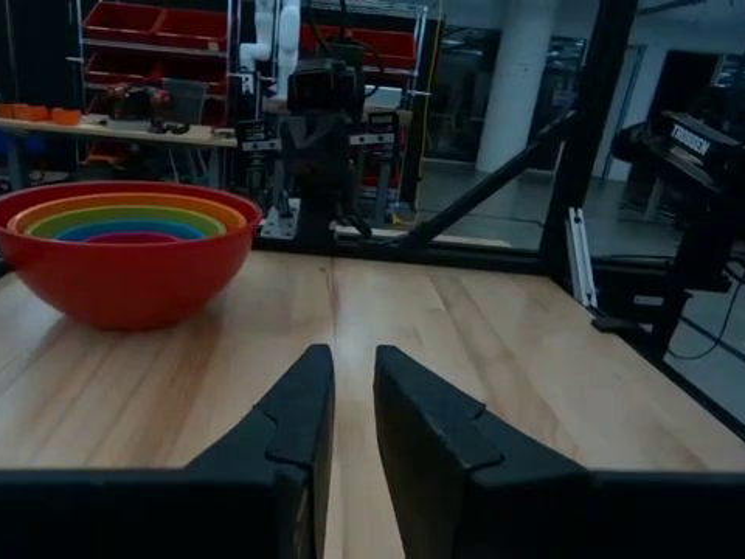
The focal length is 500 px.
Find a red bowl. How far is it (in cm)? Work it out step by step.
Pixel: (124, 286)
Endpoints: (3, 256), (246, 256)
Span in the image = 246 - 3 = 243 px
Physical span ≈ 20.6 cm
Depth = focal length · physical span / span in the image = 500 · 20.6 / 243 = 42.4 cm
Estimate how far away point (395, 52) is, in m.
3.867
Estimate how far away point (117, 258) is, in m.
0.397
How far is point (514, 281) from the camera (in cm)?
72.2
